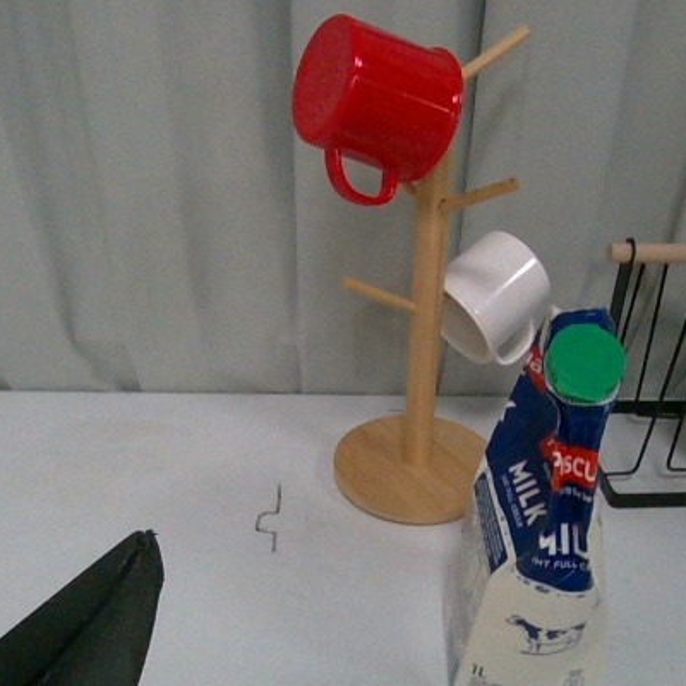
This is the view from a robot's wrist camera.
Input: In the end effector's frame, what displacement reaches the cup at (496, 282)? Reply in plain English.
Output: Shift 7.9 cm right, 9.4 cm down and 35.6 cm forward.
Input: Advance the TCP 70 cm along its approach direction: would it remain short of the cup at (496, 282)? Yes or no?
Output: no
